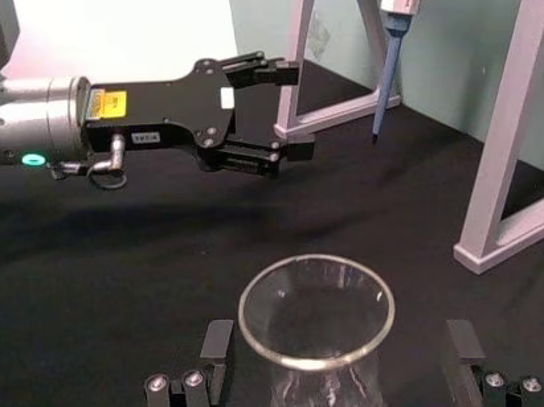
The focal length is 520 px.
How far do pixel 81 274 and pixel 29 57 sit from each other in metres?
0.736

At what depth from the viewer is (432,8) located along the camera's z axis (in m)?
0.532

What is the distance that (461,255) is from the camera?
37.1 cm

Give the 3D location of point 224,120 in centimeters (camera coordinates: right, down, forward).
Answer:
(-3.0, -5.4, 34.1)

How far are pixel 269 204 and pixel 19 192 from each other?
0.259 meters

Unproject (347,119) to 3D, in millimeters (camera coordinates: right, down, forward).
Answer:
(89, -99, 605)

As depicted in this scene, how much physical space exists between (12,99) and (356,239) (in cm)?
25.9

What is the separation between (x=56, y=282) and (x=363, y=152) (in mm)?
306

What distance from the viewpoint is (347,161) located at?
520mm

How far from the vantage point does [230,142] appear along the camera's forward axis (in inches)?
13.29

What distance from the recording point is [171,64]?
109.5 centimetres

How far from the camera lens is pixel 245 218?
1.491ft

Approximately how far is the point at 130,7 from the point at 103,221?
0.675 metres

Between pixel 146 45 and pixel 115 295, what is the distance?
0.782 metres

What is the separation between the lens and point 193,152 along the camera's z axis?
0.352 m

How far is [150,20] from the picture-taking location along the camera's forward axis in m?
1.034

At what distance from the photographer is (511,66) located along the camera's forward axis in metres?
0.309

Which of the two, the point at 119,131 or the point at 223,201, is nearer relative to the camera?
the point at 119,131

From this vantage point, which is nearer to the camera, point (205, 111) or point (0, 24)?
point (0, 24)

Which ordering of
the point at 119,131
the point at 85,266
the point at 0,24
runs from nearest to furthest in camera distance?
the point at 0,24 < the point at 119,131 < the point at 85,266

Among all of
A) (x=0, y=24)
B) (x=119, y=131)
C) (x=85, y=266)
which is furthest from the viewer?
(x=85, y=266)

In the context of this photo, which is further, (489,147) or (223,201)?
(223,201)

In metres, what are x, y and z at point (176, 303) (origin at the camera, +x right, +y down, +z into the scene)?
(-0.066, 0.069, 0.377)
